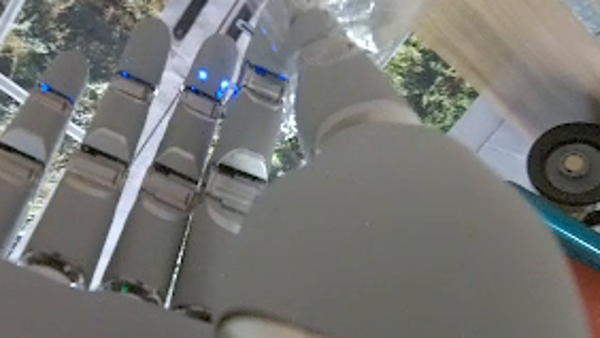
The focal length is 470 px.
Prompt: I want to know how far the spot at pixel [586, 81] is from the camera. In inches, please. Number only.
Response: 13.5

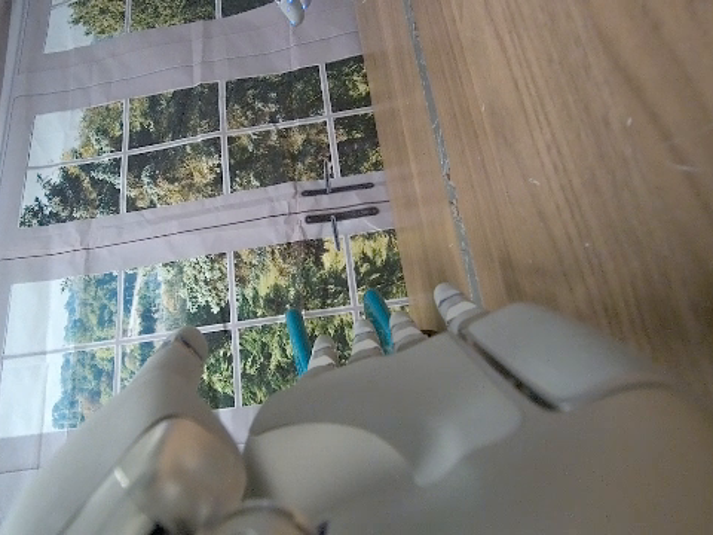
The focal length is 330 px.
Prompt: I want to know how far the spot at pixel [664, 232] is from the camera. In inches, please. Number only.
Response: 4.7

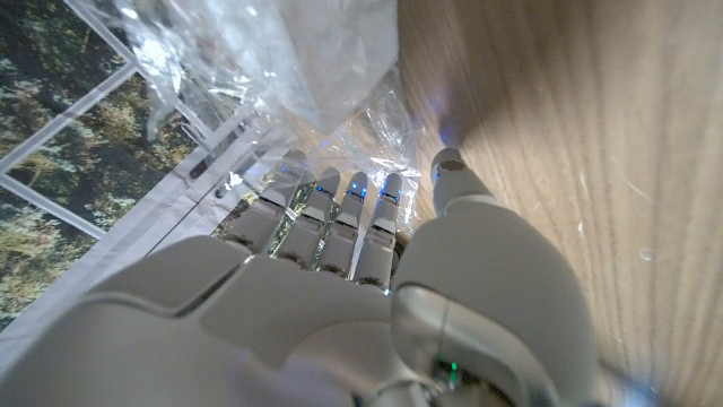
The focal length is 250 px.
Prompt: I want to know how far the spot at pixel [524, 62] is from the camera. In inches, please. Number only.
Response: 3.4

